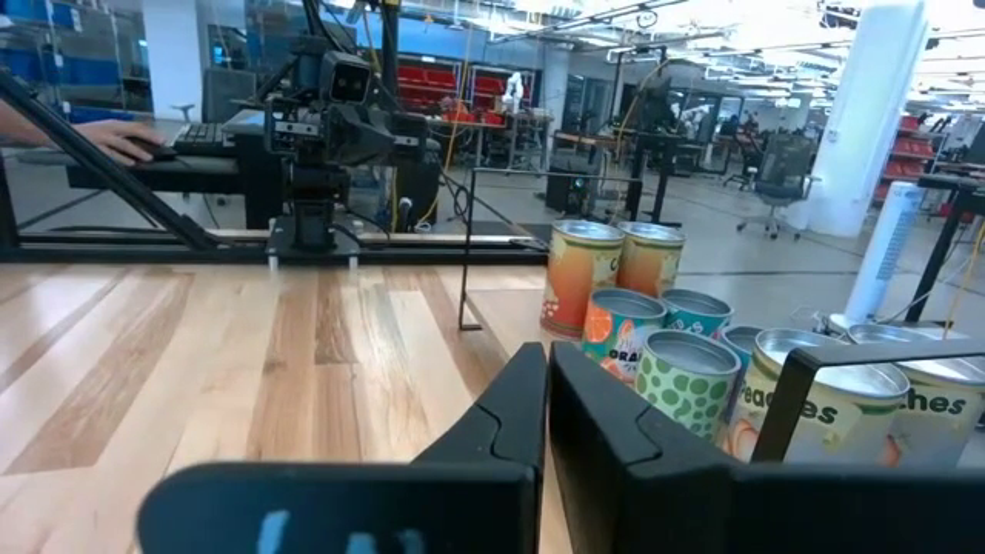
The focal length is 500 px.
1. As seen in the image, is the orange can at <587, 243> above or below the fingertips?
In the image, the orange can at <587, 243> is above the fingertips.
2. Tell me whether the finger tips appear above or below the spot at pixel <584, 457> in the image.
The finger tips appear above the spot at pixel <584, 457> in the image.
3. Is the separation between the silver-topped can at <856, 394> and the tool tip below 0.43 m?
yes
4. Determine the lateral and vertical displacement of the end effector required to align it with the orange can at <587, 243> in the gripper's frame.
Move 68 mm to the right and 72 mm down.
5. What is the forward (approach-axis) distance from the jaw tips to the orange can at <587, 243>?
334 mm.
